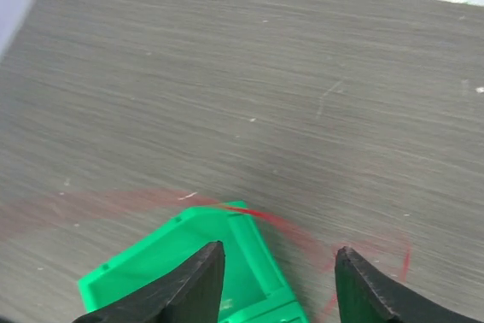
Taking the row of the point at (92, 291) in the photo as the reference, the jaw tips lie above it.
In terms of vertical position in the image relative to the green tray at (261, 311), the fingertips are further up.
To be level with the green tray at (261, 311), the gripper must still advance 6.1 centimeters.
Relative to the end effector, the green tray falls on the left.
